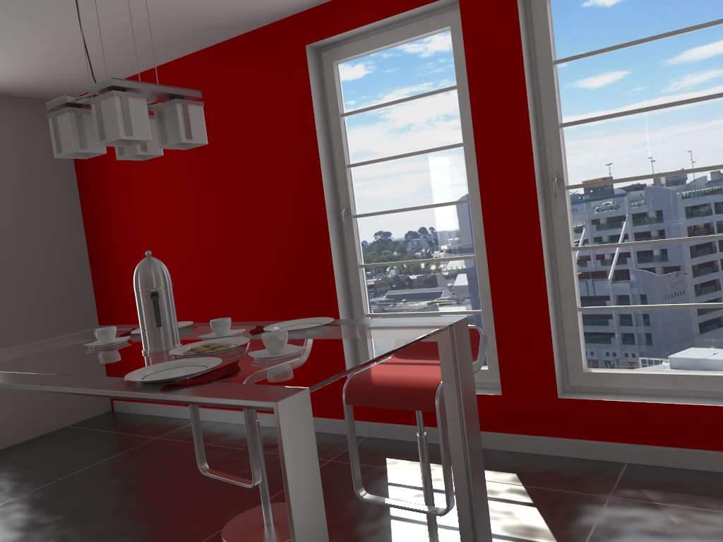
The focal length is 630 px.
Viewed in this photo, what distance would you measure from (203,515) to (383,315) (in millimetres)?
1516

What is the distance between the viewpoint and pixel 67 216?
5.09 metres

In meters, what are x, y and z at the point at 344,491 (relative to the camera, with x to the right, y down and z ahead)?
(-0.08, 1.09, 3.08)

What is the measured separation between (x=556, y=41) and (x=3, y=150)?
3995 mm

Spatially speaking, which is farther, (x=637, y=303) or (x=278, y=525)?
(x=637, y=303)

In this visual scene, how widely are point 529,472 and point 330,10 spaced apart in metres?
2.75

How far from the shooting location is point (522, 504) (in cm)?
272

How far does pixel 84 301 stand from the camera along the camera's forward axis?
5.16m

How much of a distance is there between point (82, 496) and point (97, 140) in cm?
254

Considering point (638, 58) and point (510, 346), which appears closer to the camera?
point (638, 58)

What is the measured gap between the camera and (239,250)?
4262mm

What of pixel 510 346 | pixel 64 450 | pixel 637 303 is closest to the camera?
pixel 637 303

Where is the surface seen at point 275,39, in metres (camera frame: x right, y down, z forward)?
(-0.54, -1.44, 3.88)

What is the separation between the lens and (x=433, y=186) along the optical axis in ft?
11.6

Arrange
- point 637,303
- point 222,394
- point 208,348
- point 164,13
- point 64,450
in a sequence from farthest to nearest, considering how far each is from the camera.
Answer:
point 64,450, point 164,13, point 637,303, point 208,348, point 222,394

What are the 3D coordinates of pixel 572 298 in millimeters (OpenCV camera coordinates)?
(1071, 138, 3183)

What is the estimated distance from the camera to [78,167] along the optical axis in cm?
514

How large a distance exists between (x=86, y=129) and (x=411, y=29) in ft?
7.37

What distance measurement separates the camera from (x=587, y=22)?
118 inches

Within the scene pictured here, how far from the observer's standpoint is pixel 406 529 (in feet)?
8.62

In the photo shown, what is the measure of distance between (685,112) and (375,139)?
1.64 meters

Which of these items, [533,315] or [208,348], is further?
[533,315]

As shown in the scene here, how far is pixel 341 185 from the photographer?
12.7ft
